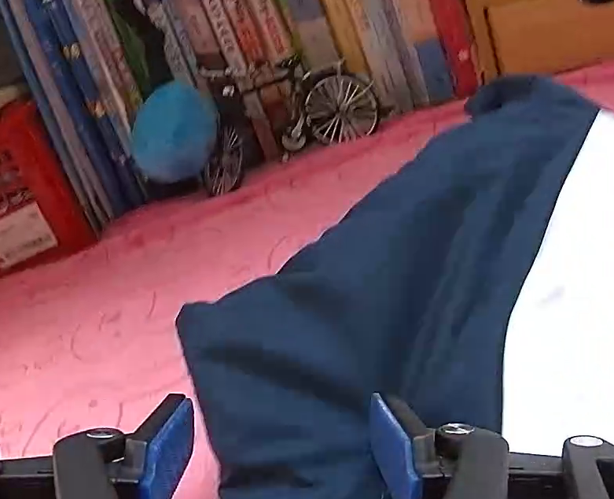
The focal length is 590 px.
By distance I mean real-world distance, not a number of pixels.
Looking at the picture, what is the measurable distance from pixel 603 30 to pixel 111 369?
1.482 feet

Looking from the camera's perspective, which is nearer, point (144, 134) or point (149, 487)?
point (149, 487)

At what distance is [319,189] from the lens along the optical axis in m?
0.408

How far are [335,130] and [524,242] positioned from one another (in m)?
0.300

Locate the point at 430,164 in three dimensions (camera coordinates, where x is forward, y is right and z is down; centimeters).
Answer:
(21.6, 4.6, -3.2)

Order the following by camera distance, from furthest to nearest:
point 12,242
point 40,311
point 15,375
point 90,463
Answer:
point 12,242
point 40,311
point 15,375
point 90,463

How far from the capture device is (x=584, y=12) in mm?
421

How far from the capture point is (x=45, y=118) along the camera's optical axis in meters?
0.419

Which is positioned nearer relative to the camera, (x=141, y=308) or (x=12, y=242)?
(x=141, y=308)

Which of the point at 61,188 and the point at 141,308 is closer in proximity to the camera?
the point at 141,308

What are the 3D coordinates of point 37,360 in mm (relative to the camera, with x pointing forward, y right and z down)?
(331, -166, 68)

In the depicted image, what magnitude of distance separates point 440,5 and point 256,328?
36.5cm

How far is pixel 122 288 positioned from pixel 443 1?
0.328 m

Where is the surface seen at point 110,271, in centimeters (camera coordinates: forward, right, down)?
(40.5, -14.0, 1.5)

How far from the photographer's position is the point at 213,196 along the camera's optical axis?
1.475ft

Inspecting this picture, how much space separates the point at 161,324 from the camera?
323 millimetres

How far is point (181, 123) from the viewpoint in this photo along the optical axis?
41.3 centimetres

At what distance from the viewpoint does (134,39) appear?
1.365ft

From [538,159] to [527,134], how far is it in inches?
0.55

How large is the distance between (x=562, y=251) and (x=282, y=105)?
1.087 ft

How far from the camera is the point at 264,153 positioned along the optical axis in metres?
0.472

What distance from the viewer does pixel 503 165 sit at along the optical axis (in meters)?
0.203

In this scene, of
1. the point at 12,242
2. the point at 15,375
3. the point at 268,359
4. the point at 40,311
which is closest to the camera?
the point at 268,359
